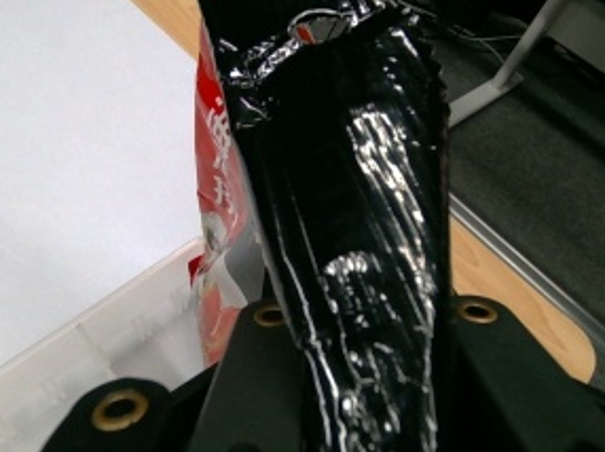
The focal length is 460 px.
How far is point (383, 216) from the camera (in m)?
0.069
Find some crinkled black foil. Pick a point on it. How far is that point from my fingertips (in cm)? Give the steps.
Where the fingertips would meet: pixel (342, 235), depth ≈ 11.2 cm
Crinkled black foil: pixel (335, 106), depth ≈ 7.4 cm
Forward = object depth - fingertip depth = 7.4 - 11.2 = -3.8 cm
Right of the fingertips ≈ -0.4 cm
Down from the fingertips ≈ -2.3 cm
Straight-line distance = √(forward² + right² + down²) = √((-3.8)² + (-0.4)² + (-2.3)²) = 4.5 cm
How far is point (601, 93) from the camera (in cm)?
174.7
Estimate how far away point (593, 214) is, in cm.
138.2
